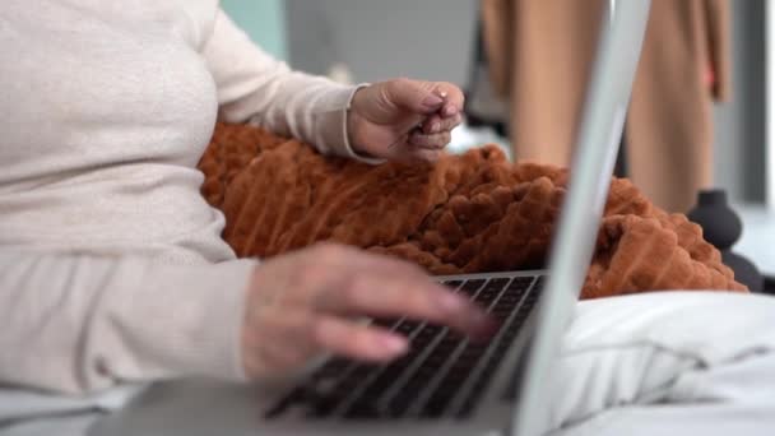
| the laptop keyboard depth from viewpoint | 0.993m |
